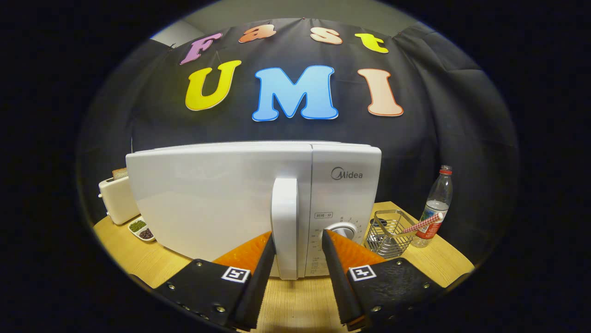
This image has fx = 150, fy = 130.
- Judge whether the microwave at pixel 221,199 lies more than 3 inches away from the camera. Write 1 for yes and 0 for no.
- 1
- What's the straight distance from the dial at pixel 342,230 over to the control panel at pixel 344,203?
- 1.3 inches
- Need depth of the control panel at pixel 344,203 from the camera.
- 5.3 inches
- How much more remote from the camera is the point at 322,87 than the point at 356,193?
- 15.5 inches
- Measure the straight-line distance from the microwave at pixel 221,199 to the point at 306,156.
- 3.7 inches
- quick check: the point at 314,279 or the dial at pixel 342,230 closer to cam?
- the dial at pixel 342,230
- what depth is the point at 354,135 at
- 21.3 inches
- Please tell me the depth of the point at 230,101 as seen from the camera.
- 21.1 inches
